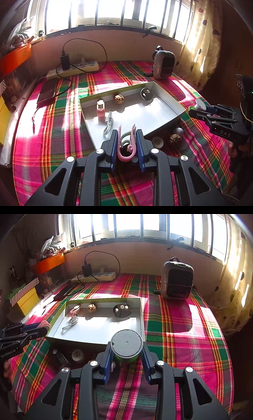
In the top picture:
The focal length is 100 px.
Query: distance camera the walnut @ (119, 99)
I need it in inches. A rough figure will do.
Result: About 10 inches.
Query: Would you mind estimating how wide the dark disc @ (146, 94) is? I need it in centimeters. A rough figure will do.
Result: About 4 centimeters.
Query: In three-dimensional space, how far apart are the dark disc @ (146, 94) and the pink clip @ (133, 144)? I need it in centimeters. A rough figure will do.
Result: About 20 centimeters.
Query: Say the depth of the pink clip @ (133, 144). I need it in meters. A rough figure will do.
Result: About 0.11 meters.
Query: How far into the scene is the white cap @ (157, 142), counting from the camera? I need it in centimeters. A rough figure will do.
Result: About 18 centimeters.
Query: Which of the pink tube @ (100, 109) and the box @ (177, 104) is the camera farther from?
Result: The box.
